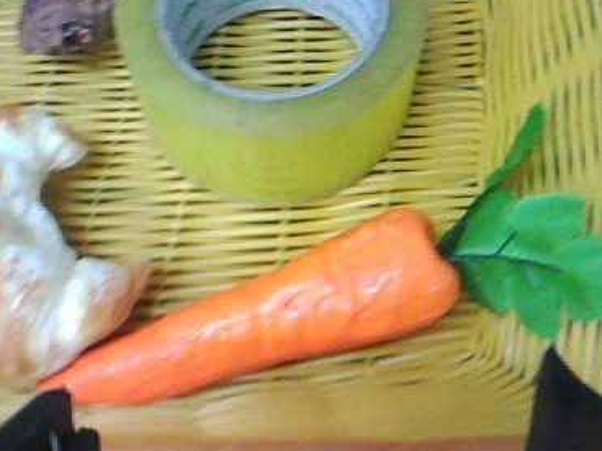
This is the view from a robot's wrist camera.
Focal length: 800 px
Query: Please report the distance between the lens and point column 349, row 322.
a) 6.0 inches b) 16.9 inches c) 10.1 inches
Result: c
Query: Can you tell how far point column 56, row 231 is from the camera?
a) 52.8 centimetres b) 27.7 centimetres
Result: b
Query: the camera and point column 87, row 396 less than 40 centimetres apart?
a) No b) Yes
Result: b
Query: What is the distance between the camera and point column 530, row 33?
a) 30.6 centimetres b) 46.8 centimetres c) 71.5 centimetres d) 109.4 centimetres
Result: a
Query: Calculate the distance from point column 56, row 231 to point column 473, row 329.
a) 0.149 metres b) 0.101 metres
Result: a
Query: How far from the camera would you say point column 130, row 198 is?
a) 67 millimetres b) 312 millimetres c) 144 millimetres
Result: b
